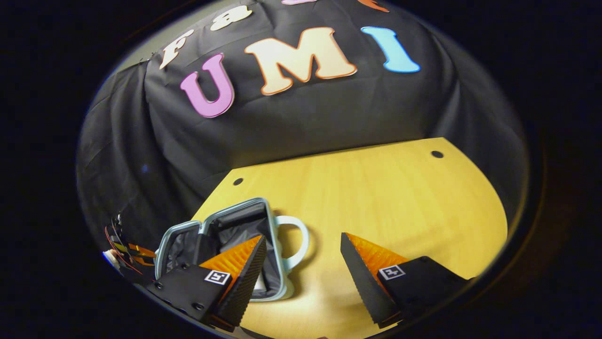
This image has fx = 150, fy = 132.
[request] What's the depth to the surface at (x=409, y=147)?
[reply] 49.7 centimeters.
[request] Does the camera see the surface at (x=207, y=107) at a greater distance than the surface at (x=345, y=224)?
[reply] Yes.
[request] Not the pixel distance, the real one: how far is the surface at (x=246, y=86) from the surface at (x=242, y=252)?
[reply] 61.6 centimeters.
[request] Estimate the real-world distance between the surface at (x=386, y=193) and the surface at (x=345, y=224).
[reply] 15.6 centimeters.
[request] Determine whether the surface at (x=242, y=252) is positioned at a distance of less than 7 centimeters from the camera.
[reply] No.
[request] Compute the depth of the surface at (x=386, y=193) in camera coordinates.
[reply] 37.1 centimeters.
